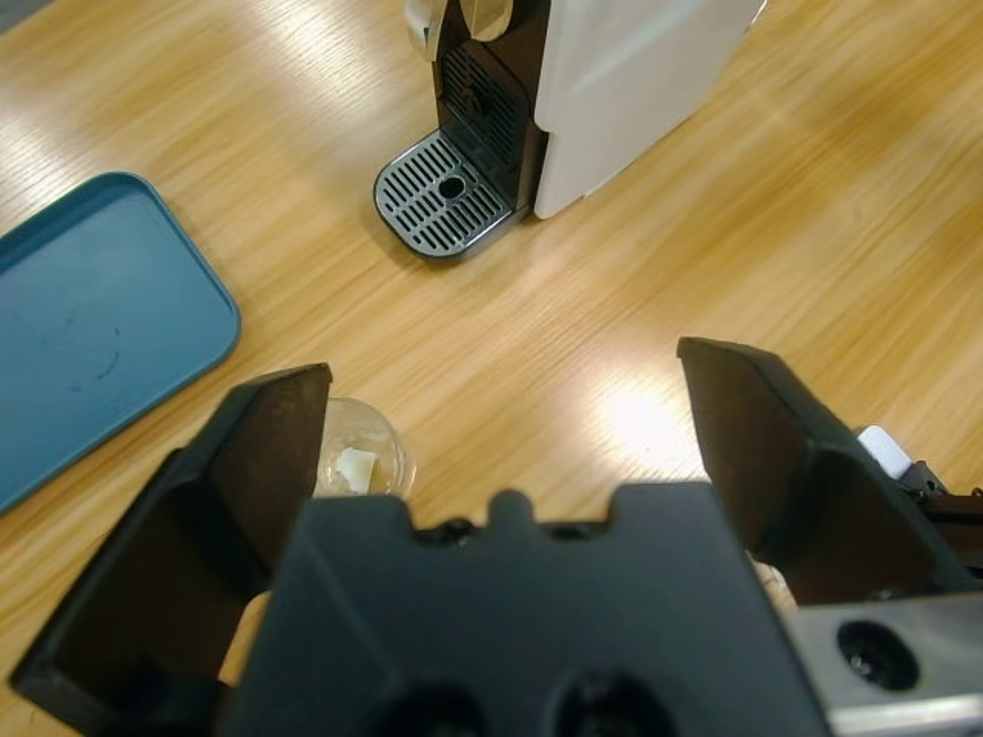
Does the drip tray at <438, 203> have a width smaller than 4 centimeters? Return a boolean.
Answer:
false
Ignoring horizontal offset, is the drip tray at <438, 203> down or up from the white coffee machine at <555, 91> in the frame?
Answer:
down
Depth relative to the camera, the drip tray at <438, 203> vs the white coffee machine at <555, 91>: closer or farther?
Answer:
farther
